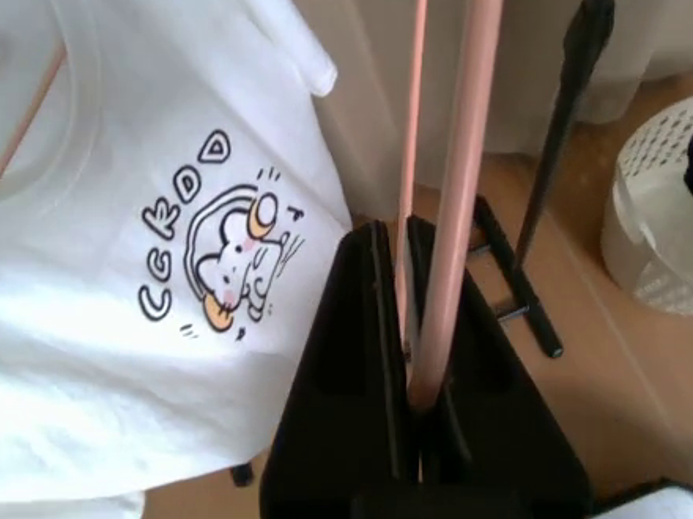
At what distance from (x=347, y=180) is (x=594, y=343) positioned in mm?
630

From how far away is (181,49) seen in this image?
39.4cm

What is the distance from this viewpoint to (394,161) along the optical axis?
1049 mm

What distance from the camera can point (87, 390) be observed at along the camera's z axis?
35.1cm

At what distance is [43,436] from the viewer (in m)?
0.314

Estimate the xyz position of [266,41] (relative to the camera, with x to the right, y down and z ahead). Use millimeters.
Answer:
(-75, -207, 491)

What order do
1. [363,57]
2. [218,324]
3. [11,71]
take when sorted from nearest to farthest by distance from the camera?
[11,71], [218,324], [363,57]

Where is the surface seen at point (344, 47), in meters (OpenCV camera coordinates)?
(-0.003, -0.288, 0.701)

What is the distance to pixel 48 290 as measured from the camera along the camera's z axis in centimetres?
32.1

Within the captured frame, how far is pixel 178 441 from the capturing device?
1.420 feet

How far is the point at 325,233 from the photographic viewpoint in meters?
0.689

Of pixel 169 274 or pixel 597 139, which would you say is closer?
pixel 169 274

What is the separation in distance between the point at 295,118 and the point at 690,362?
950mm

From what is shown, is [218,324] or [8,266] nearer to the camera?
[8,266]

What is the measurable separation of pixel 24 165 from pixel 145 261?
0.126 meters

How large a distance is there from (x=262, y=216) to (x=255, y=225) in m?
0.013

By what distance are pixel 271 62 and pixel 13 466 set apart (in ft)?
1.289

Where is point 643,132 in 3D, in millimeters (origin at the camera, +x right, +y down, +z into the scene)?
(513, -219, 875)

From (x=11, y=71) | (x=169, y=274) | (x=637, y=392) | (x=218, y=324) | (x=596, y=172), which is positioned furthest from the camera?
(x=596, y=172)

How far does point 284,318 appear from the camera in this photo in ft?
2.159

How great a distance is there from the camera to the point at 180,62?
0.394 meters

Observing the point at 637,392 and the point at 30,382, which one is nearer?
the point at 30,382

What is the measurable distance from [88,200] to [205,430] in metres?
0.242
